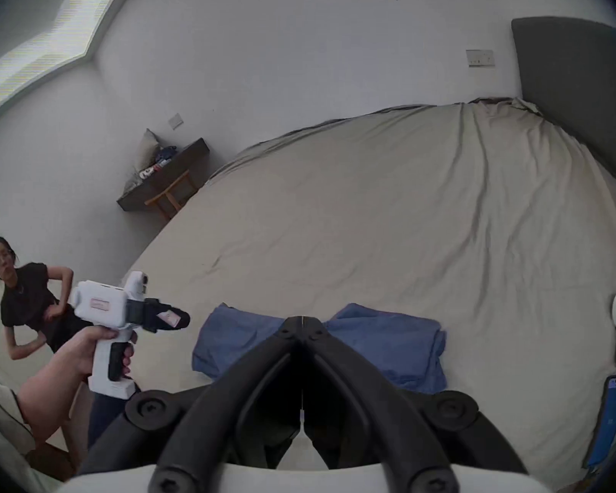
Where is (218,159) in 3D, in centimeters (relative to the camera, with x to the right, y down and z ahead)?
(-75.2, -72.7, 162.9)

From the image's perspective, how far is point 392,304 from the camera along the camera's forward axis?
1.073 ft

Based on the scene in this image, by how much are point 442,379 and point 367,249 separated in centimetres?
27.8

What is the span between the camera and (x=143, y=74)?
1060 mm

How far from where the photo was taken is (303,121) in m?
1.229

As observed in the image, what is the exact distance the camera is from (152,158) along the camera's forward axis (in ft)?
4.840

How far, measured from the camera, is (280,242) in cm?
54.5

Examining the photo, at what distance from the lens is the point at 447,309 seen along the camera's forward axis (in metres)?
0.283

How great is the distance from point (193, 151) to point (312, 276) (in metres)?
1.556

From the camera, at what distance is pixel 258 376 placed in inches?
2.60

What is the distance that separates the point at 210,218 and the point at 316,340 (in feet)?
2.805

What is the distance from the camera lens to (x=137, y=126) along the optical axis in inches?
58.92

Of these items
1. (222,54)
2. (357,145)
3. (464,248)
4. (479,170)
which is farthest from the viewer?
(222,54)

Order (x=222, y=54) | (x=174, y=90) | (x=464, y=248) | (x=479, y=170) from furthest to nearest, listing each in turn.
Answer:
(x=174, y=90) → (x=222, y=54) → (x=479, y=170) → (x=464, y=248)

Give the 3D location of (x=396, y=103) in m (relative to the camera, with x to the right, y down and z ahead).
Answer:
(0.510, -0.794, 0.981)

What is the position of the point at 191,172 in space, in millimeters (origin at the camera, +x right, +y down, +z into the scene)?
(-911, -561, 1468)

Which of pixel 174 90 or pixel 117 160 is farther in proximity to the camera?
pixel 117 160

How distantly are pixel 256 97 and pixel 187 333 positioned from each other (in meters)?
1.373

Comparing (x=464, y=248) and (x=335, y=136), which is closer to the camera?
(x=464, y=248)

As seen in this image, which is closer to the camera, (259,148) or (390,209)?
(390,209)

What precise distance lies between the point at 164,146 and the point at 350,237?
81.79 inches

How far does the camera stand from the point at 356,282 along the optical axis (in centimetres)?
38.3

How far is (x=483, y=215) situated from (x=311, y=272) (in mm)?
388
